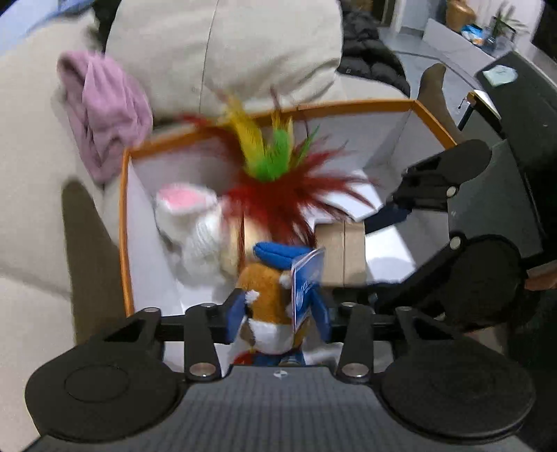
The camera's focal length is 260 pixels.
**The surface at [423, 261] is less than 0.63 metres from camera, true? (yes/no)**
yes

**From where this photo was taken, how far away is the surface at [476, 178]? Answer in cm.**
12.1

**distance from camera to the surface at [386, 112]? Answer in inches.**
9.3

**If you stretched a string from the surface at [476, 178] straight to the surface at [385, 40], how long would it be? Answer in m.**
2.467

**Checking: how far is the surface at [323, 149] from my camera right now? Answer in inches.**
9.9

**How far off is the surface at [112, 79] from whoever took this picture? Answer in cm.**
26.1

